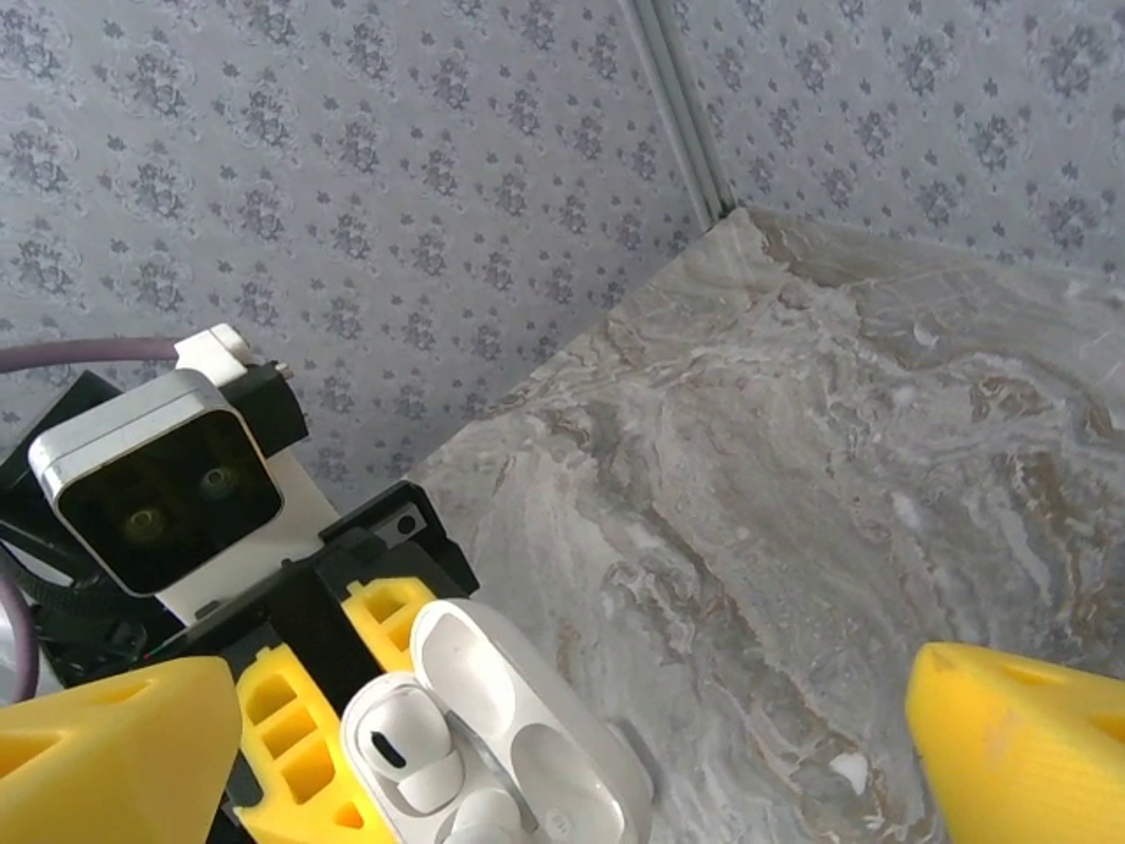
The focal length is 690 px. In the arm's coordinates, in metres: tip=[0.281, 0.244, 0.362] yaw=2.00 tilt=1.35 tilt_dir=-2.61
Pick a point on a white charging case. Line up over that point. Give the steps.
White charging case: pixel (584, 783)
Going straight down, the gripper lands at: (659, 786)
Error right in the image ≈ -0.012 m
Error up in the image ≈ 0.002 m
Image right, in the arm's axes = (cos(yaw), sin(yaw)) = (cos(2.00), sin(2.00)) = (-0.416, 0.909)
Image up, in the arm's axes = (-sin(yaw), cos(yaw)) = (-0.909, -0.416)
Move = error right × image right + error up × image up = -0.012 × (-0.416, 0.909) + 0.002 × (-0.909, -0.416) = (0.003, -0.012) m
Target = tip + move = (0.281, 0.244) + (0.003, -0.012) = (0.284, 0.232) m
Distance to move = √(0.003² + (-0.012)²) = 0.012 m
Lined up before moving (within 0.02 m)? 0.012 < 0.02, so yes
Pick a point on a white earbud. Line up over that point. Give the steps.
White earbud: pixel (405, 737)
Going straight down, the gripper lands at: (659, 786)
Error right in the image ≈ -0.043 m
Error up in the image ≈ 0.011 m
Image right, in the arm's axes = (cos(yaw), sin(yaw)) = (cos(2.00), sin(2.00)) = (-0.416, 0.909)
Image up, in the arm's axes = (-sin(yaw), cos(yaw)) = (-0.909, -0.416)
Move = error right × image right + error up × image up = -0.043 × (-0.416, 0.909) + 0.011 × (-0.909, -0.416) = (0.008, -0.044) m
Target = tip + move = (0.281, 0.244) + (0.008, -0.044) = (0.289, 0.200) m
Distance to move = √(0.008² + (-0.044)²) = 0.045 m
Lined up before moving (within 0.02 m)? 0.045 ≥ 0.02, so no
